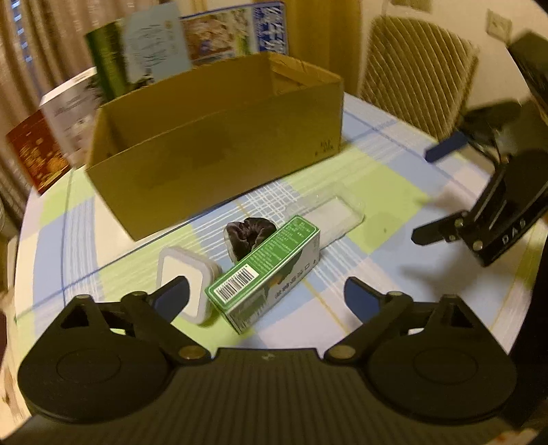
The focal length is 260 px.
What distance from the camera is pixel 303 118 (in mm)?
308

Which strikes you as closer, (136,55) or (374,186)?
(374,186)

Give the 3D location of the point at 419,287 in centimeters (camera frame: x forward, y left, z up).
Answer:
(23.2, -16.3, -7.6)

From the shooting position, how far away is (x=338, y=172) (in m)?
0.363

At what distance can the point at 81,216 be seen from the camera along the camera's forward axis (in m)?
0.354

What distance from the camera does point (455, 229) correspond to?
14.1 cm

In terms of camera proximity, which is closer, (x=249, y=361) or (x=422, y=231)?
(x=249, y=361)

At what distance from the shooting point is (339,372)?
52mm

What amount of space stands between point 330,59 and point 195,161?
2.743 ft

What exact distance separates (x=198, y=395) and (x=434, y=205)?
0.363m

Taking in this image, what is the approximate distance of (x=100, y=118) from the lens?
31.7 centimetres

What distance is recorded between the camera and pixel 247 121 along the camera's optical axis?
272mm

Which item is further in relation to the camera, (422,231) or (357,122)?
(357,122)

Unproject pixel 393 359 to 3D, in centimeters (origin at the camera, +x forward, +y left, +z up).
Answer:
(5.2, -3.2, -3.7)

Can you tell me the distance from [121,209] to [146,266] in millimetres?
76

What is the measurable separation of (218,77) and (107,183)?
29.2 cm

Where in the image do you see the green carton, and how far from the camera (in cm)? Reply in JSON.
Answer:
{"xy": [267, 267], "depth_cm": 20.9}

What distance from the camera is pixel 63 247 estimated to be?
313mm
